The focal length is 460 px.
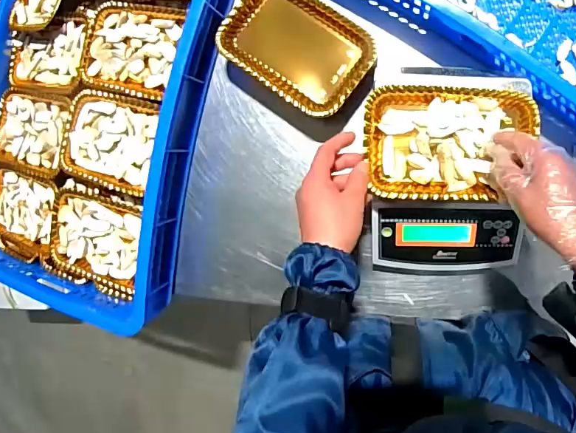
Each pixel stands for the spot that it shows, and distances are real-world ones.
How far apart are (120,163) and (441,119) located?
0.427m

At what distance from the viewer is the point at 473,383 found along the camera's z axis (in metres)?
0.374

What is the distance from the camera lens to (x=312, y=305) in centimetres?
38.3

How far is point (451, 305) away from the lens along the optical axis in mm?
592

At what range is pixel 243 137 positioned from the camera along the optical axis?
2.045 ft

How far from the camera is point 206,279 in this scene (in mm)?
661

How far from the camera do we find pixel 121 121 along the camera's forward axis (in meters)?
0.607

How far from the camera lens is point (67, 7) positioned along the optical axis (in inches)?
23.56

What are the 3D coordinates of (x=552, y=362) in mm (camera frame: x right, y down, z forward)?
(266, 153, 394)

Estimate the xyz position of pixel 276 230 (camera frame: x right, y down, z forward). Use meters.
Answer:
(-0.016, 0.019, 0.631)

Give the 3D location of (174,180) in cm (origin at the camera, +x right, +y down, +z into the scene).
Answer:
(-15.8, -4.9, 61.1)

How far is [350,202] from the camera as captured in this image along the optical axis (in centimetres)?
42.7

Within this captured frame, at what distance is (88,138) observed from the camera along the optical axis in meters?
0.624
